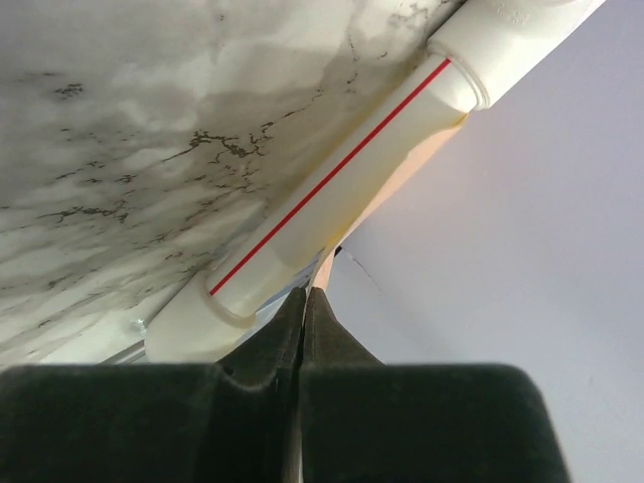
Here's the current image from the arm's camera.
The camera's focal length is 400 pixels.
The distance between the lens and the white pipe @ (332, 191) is 15 centimeters.
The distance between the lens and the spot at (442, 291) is 31 centimeters.
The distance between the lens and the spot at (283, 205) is 16 centimeters.
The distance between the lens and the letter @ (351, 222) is 16 centimeters.
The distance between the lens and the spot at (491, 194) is 26 centimeters.
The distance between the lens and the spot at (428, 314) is 32 centimeters.
